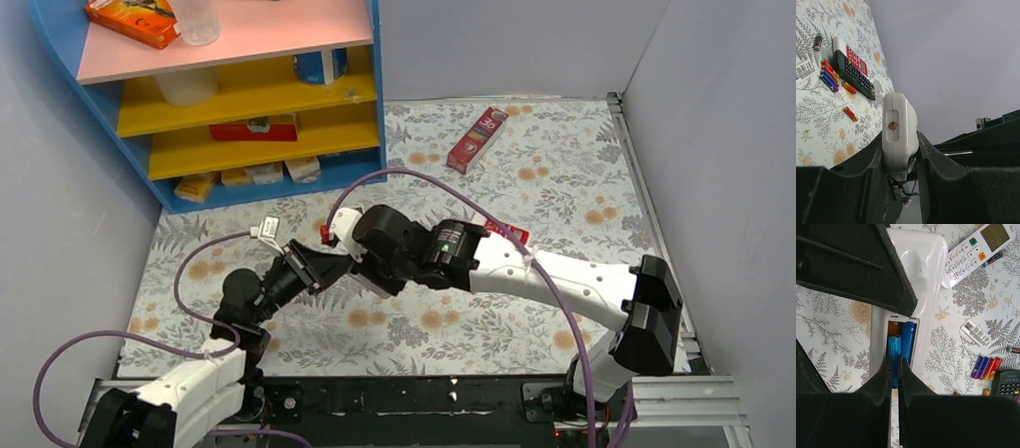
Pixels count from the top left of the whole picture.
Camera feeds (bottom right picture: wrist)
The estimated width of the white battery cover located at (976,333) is 2.3 centimetres.
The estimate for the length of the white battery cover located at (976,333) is 5.9 centimetres.
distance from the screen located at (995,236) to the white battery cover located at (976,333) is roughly 15.3 centimetres
